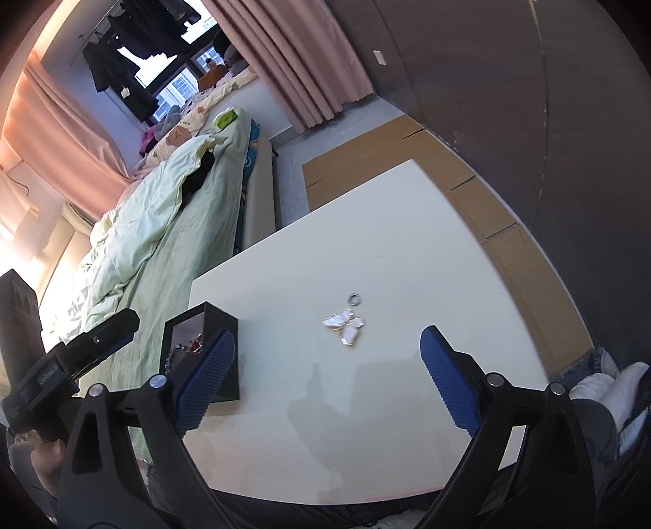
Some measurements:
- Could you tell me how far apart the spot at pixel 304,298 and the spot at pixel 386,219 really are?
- 13.6cm
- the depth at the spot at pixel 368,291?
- 25.6cm
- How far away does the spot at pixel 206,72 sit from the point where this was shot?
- 179.6cm
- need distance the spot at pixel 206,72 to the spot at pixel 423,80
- 228.5cm
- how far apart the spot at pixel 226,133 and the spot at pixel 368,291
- 120.9cm
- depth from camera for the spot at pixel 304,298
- 29.3cm
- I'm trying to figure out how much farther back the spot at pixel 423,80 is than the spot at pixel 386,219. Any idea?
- 45.0cm
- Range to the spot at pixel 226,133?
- 108.4cm
